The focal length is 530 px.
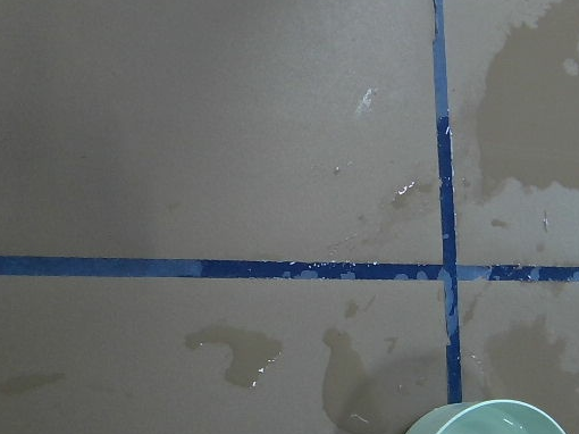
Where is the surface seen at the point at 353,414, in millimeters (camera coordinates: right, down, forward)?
(38, 116, 308)

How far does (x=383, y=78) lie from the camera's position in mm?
343

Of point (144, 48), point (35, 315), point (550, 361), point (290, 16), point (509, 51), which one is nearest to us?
point (35, 315)

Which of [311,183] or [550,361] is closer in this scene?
[311,183]

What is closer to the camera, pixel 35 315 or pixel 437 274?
pixel 35 315

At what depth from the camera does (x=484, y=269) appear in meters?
0.348

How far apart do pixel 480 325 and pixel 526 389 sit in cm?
5.4

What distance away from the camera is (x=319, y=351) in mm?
307

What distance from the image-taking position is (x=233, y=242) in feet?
0.985

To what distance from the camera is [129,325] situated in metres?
0.278

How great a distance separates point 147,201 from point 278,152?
8.1 cm

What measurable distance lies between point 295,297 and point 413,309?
78 mm

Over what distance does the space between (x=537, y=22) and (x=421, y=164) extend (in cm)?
15.4

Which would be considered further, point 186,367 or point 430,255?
point 430,255

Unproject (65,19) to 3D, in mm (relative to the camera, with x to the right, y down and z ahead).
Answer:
(-121, -106, 289)

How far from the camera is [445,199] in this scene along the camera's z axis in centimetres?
34.6

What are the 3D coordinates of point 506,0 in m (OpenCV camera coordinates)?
(0.158, -0.158, 0.383)

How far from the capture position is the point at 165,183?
0.293 meters

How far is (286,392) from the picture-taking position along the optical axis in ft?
0.979

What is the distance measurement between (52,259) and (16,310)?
3.0 centimetres

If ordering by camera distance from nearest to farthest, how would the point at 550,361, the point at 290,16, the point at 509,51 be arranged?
the point at 290,16
the point at 550,361
the point at 509,51

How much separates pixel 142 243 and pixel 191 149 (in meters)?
0.059

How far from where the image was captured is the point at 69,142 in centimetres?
28.1
